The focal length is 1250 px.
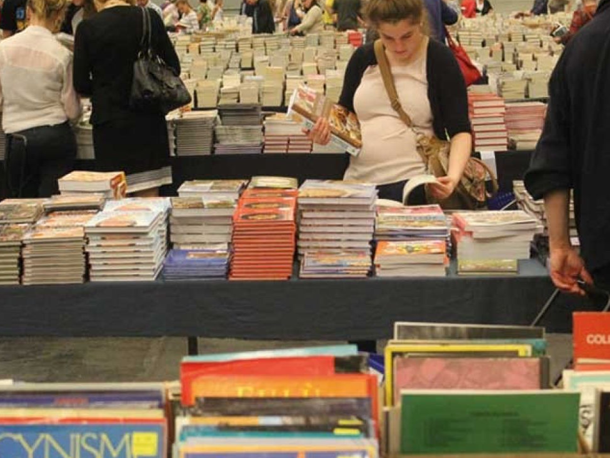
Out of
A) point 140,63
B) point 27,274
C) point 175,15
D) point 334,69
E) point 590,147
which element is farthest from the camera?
point 175,15

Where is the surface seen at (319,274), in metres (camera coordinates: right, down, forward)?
(0.04, 0.13, 3.71)

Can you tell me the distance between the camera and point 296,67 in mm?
9181

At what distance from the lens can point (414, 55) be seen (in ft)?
13.6

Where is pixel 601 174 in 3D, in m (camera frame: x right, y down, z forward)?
(0.68, -0.13, 2.90)

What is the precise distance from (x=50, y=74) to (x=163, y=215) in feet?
5.78

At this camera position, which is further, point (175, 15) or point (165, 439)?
point (175, 15)

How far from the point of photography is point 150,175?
5.56m

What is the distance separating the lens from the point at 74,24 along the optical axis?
6.23 m

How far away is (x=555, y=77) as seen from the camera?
9.88 ft

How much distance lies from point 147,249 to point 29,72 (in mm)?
1936

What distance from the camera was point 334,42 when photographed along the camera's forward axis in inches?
459

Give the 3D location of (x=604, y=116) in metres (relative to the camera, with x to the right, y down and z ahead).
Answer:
(0.68, -0.25, 2.87)

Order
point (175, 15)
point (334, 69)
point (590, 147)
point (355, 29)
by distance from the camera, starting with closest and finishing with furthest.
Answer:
point (590, 147)
point (334, 69)
point (355, 29)
point (175, 15)

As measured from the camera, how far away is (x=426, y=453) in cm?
196

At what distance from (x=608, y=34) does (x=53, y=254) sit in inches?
69.0

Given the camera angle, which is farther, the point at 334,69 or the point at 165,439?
the point at 334,69

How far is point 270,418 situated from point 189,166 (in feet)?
14.6

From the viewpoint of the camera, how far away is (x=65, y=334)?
12.3 feet

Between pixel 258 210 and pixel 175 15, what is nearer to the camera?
pixel 258 210

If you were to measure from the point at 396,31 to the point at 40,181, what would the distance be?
2.31 metres

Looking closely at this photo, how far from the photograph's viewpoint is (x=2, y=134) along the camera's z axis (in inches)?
246

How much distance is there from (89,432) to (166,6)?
2035cm
